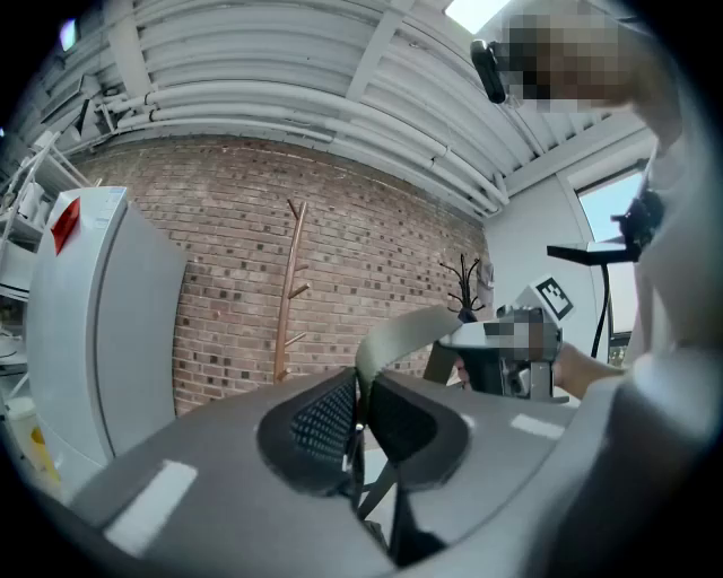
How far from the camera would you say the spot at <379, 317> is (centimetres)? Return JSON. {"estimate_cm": 105.6}
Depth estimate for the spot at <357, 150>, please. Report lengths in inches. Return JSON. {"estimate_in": 43.7}
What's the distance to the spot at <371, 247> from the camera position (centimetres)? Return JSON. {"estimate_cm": 112.5}
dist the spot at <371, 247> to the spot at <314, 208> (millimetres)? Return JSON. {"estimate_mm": 453}
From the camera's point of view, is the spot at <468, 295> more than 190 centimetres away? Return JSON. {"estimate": false}
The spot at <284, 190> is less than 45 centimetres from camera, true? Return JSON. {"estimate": false}
